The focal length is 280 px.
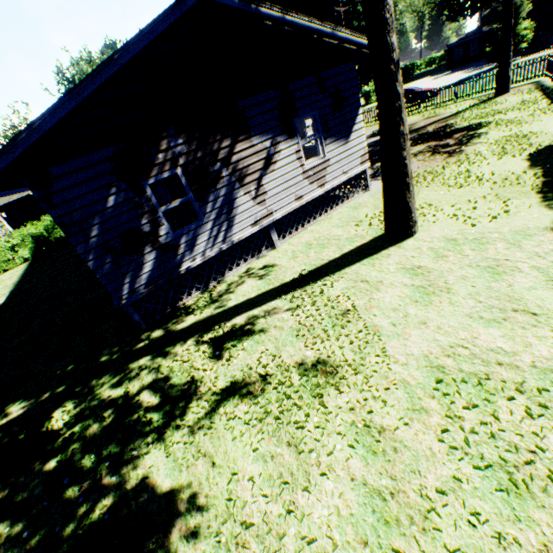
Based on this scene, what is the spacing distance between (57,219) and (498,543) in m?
8.79

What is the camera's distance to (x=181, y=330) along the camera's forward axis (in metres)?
7.39

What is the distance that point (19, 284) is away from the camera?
17000 mm

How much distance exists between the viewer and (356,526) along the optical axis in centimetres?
310

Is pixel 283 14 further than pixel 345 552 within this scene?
Yes

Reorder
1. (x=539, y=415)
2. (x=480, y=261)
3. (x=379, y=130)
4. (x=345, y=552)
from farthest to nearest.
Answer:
1. (x=379, y=130)
2. (x=480, y=261)
3. (x=539, y=415)
4. (x=345, y=552)

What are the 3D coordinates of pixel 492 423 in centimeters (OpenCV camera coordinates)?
(273, 186, 350)

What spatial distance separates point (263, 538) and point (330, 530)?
2.63 ft

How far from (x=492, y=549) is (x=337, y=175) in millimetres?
10010

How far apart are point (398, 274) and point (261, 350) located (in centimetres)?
363

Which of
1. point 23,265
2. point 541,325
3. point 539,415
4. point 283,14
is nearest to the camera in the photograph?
point 539,415

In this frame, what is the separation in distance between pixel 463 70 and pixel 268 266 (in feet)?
159

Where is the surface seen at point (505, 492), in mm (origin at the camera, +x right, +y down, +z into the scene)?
(2452, 2304, 2955)

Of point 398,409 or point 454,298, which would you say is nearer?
point 398,409

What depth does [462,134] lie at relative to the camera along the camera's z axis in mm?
13992

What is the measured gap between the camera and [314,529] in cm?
319

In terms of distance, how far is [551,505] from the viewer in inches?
109

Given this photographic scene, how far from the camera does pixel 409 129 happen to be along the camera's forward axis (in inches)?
739

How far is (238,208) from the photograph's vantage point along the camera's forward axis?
28.0ft

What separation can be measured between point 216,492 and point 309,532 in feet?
4.59

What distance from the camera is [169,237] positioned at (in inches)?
301

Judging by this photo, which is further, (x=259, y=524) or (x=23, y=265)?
(x=23, y=265)

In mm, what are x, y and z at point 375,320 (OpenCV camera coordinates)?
(1976, 889, 5523)
